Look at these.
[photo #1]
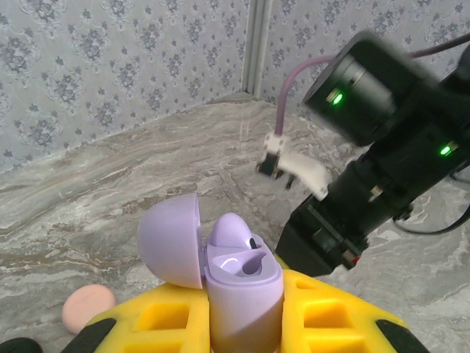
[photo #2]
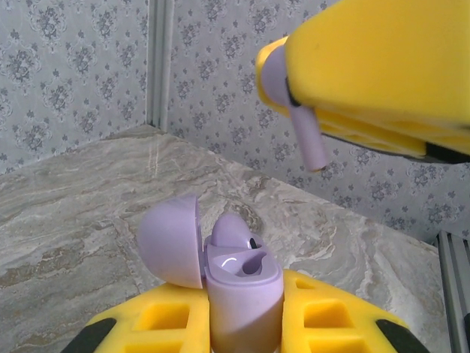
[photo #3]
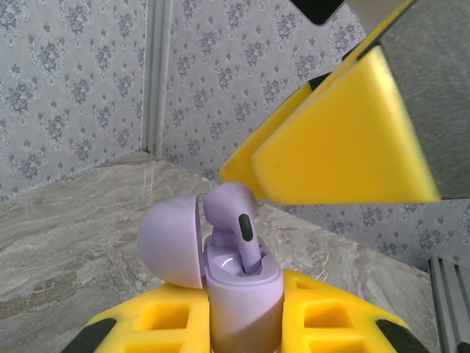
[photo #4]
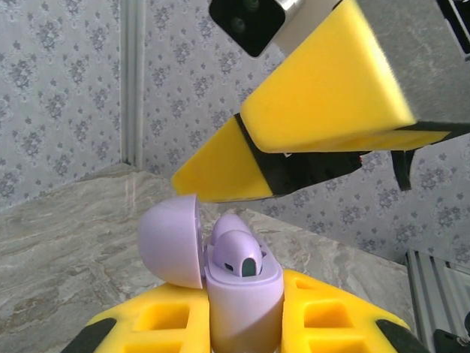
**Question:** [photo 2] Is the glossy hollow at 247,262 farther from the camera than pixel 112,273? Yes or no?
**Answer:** No

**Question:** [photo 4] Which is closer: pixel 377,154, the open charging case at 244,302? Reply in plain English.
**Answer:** The open charging case at 244,302.

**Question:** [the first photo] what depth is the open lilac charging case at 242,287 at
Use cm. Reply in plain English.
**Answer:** Looks like 6.7 centimetres.

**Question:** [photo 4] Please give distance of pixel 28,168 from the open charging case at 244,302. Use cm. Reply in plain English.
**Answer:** I'd say 65.3 centimetres.

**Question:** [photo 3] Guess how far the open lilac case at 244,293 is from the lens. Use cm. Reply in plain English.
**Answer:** Estimated at 7.1 centimetres.

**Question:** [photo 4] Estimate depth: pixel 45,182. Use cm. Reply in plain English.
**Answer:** Roughly 62.1 centimetres.

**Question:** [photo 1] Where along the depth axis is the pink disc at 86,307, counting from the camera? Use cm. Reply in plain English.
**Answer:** It's about 29.3 centimetres away.

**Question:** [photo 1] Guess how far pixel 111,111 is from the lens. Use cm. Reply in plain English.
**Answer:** The depth is 58.5 centimetres.

